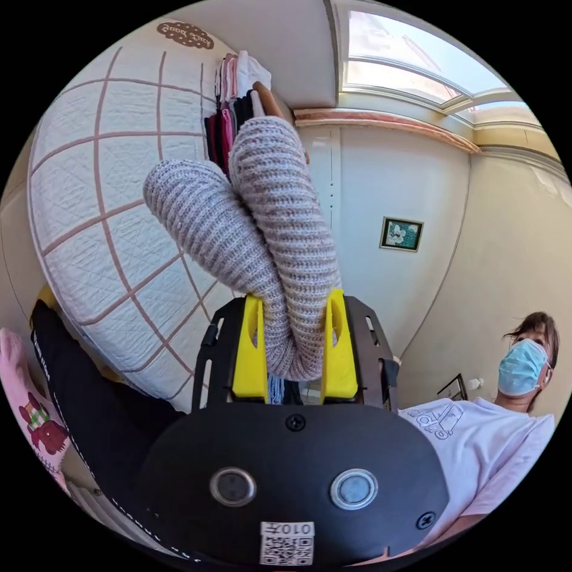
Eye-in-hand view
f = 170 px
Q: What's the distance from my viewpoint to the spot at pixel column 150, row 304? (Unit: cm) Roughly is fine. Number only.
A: 40
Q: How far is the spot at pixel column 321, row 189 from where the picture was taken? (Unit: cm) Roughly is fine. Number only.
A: 208
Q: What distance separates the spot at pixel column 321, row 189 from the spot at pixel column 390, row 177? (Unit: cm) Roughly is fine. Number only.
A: 95
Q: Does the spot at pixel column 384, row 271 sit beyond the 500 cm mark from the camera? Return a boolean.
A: False
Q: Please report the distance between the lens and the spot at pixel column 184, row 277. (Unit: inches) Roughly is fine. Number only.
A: 20
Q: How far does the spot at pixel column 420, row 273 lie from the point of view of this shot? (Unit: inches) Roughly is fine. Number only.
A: 91
